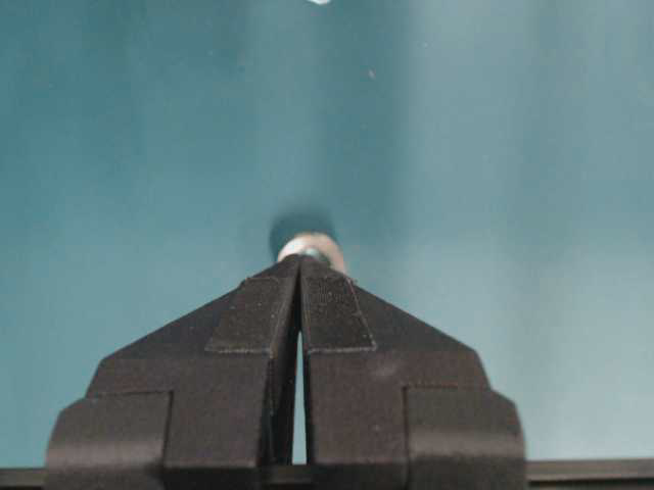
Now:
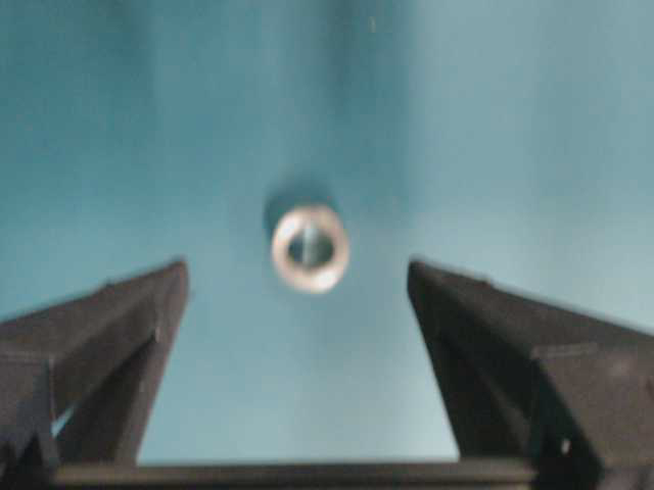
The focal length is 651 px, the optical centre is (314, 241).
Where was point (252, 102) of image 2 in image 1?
[261, 139]
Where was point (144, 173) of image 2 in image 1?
[163, 200]
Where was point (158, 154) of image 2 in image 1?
[176, 184]
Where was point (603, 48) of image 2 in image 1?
[570, 95]
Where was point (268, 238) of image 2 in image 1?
[272, 260]
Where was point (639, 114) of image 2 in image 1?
[602, 153]
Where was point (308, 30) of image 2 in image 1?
[310, 76]
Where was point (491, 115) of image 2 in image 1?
[471, 153]
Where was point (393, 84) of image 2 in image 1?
[386, 124]
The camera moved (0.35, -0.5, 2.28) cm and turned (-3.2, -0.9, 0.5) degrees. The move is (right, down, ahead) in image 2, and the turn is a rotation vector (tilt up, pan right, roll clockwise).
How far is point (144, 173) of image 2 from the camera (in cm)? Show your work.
Match in image 1: (163, 200)
Lens distortion: small
Without the rotation = (163, 200) rotated by (3.2, 0.9, -0.5) degrees = (172, 165)
Shift in x = 172 − 144 = 28 px
Pixels from centre = 172 − 314 = -142 px
Depth = (focal length × move right − pixels from centre × move ahead) / shift = (651 × 0.35 − (-142) × 2.28) / 28 = (227.85 − (-323.76)) / 28 = 551.61 / 28 = 19.7 cm
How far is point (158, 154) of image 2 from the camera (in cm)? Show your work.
Match in image 1: (176, 184)
Lens distortion: small
Without the rotation = (176, 184) rotated by (3.2, 0.9, -0.5) degrees = (185, 149)
Shift in x = 185 − 158 = 27 px
Pixels from centre = 185 − 314 = -129 px
Depth = (focal length × move right − pixels from centre × move ahead) / shift = (651 × 0.35 − (-129) × 2.28) / 27 = (227.85 − (-294.12)) / 27 = 521.97 / 27 = 19.3 cm
